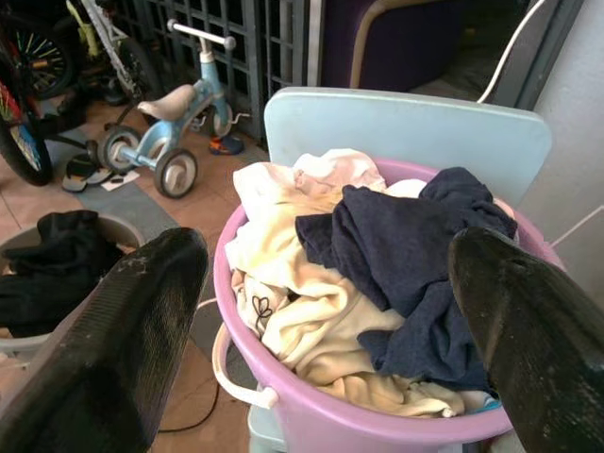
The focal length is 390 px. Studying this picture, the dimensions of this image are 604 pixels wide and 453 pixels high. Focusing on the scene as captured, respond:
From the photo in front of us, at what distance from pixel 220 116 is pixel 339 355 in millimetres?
1311

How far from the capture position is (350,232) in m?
0.30

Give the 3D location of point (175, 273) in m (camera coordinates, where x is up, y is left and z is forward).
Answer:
(-0.010, 0.027, 0.079)

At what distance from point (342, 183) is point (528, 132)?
0.799ft

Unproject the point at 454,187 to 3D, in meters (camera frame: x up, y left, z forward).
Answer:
(0.041, -0.160, 0.408)

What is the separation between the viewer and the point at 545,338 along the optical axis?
64mm

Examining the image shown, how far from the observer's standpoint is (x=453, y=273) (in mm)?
102

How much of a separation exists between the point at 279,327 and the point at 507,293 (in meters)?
0.23

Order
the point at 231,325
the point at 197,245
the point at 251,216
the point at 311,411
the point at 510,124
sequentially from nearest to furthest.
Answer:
the point at 197,245 < the point at 311,411 < the point at 231,325 < the point at 251,216 < the point at 510,124

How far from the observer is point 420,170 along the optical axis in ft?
1.54

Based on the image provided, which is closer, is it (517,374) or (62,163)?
(517,374)

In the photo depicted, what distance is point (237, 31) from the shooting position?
1.33 meters

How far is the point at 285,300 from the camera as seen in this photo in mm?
305

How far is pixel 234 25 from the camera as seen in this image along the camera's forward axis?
133.4 centimetres

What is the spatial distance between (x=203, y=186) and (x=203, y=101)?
31.1 centimetres

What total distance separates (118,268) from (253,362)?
22.4 cm

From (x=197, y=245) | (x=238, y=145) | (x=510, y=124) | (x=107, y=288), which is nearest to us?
(x=107, y=288)

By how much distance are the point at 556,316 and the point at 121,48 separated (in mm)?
1714

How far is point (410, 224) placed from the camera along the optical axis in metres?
0.28

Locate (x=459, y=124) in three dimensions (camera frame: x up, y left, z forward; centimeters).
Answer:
(12.9, -19.6, 48.3)

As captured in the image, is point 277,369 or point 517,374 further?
point 277,369

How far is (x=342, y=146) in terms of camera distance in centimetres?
52.7
